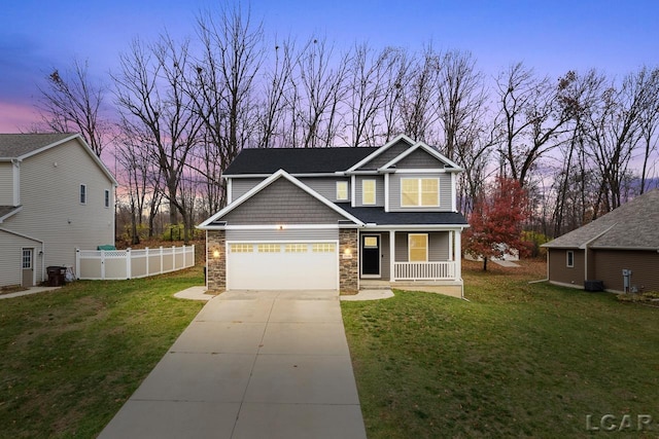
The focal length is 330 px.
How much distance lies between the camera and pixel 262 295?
40.3ft

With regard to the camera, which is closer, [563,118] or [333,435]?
[333,435]

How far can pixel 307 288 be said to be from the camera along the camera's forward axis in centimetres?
1308

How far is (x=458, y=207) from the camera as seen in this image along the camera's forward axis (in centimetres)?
3775

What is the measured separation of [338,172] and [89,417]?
533 inches

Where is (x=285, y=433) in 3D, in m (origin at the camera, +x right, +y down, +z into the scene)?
(-0.68, 3.34, 5.06)

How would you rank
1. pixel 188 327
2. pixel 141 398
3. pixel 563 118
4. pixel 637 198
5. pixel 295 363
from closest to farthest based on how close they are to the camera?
pixel 141 398 < pixel 295 363 < pixel 188 327 < pixel 637 198 < pixel 563 118

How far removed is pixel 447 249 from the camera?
1563 centimetres

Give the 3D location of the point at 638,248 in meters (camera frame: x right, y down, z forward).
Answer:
(15.05, 1.40, 15.81)

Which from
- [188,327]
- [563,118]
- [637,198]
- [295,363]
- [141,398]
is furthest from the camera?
[563,118]

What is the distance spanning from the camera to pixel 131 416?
5488 mm

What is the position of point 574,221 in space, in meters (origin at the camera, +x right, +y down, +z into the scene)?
(29.06, 0.24, 38.62)

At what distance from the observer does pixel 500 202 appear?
24.0 metres

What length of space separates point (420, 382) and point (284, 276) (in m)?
7.62

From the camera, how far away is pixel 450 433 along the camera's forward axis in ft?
16.8

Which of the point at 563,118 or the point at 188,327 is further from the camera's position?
the point at 563,118

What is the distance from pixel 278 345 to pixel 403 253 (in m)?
9.02

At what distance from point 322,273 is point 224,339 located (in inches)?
207

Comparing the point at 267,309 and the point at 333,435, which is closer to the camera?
the point at 333,435

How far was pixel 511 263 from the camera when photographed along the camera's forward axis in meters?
29.8

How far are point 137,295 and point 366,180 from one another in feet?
37.1

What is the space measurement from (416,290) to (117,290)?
42.2 ft

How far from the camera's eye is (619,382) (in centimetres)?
703
